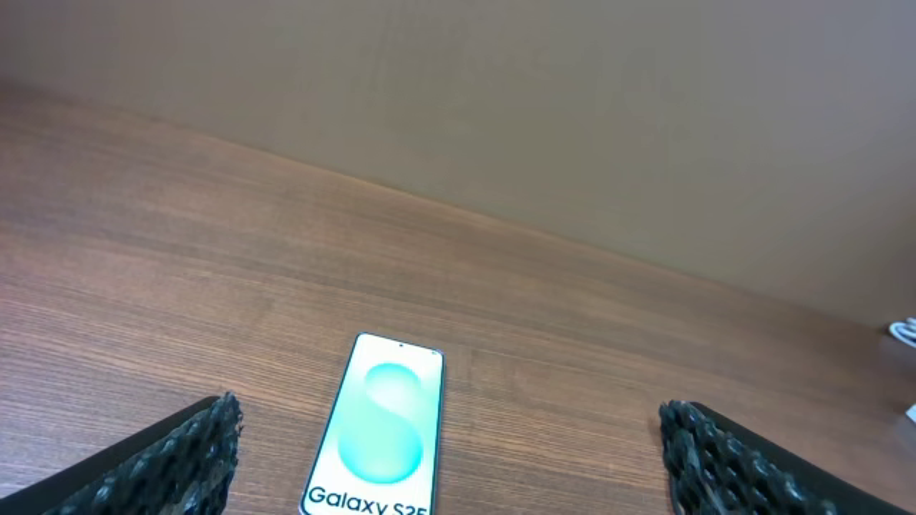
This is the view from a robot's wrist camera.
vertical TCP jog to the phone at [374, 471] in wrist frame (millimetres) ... down by 150
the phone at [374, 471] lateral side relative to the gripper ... left
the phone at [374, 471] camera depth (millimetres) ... 261
